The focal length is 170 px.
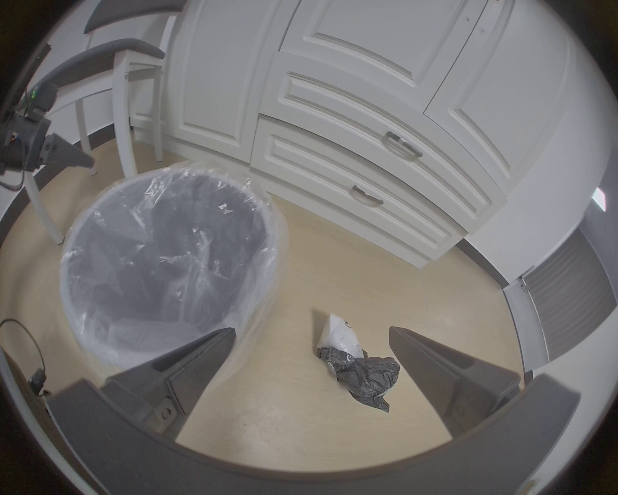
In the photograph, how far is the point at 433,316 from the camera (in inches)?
20.23

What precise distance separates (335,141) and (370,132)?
95 mm

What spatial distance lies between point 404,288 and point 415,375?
566mm

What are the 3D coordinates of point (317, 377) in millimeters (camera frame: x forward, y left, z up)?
(292, -16, -267)

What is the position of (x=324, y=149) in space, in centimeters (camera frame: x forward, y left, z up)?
(43.0, -4.4, 27.8)

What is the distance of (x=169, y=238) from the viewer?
18.3 cm

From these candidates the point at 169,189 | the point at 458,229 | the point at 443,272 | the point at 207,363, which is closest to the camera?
the point at 207,363

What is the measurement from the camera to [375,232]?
0.59 m

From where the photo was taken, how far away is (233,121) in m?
0.42

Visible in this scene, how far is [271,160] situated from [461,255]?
1430mm

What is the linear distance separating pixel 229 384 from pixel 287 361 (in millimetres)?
122

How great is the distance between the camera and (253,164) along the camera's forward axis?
517mm

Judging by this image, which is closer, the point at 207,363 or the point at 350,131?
the point at 207,363

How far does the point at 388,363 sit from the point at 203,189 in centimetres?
39.6

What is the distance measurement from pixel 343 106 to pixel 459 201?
1.411 ft

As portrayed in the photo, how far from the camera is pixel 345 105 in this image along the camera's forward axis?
1.070 feet

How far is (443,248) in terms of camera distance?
0.53 m

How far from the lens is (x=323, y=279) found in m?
0.45

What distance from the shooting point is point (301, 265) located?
0.46 meters

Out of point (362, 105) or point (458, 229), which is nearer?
point (362, 105)

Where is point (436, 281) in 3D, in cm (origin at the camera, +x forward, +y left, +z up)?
(64.9, -58.6, -15.5)

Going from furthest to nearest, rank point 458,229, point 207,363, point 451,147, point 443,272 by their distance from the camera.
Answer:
1. point 443,272
2. point 458,229
3. point 451,147
4. point 207,363
